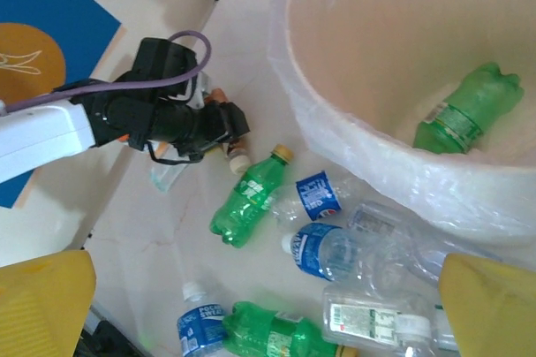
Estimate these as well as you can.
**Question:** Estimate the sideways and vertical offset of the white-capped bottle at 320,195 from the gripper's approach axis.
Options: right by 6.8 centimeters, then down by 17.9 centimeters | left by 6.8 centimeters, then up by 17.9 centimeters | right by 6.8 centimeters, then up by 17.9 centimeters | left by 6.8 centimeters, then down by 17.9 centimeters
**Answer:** right by 6.8 centimeters, then down by 17.9 centimeters

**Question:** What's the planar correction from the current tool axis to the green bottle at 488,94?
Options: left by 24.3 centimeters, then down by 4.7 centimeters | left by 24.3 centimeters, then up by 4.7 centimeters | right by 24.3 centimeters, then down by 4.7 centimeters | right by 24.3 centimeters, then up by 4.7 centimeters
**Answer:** right by 24.3 centimeters, then down by 4.7 centimeters

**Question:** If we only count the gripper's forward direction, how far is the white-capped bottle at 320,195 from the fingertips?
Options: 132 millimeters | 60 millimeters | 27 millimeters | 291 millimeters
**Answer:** 291 millimeters

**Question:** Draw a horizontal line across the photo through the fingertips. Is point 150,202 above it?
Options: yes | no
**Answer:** yes

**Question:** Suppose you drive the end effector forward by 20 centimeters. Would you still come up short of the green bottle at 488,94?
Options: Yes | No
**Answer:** Yes

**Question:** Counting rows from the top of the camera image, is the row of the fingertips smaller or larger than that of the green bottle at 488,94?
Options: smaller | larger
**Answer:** larger

